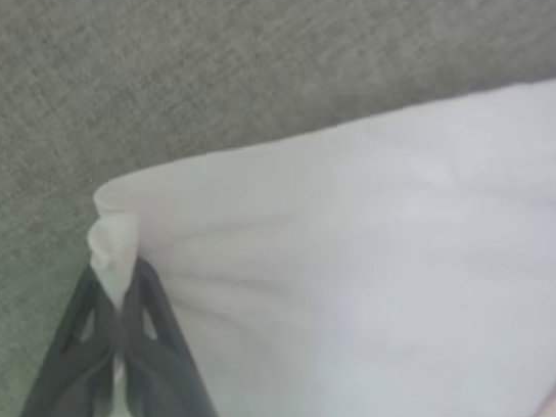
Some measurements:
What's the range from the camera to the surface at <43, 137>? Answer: 3.1 inches
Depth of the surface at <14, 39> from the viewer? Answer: 3.0 inches
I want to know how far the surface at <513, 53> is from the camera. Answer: 4.1 inches
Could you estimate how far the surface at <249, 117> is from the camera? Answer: 3.5 inches
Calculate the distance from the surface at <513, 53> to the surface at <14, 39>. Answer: 3.4 inches
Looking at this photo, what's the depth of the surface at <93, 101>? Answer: 3.2 inches
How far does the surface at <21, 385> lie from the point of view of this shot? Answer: 3.3 inches
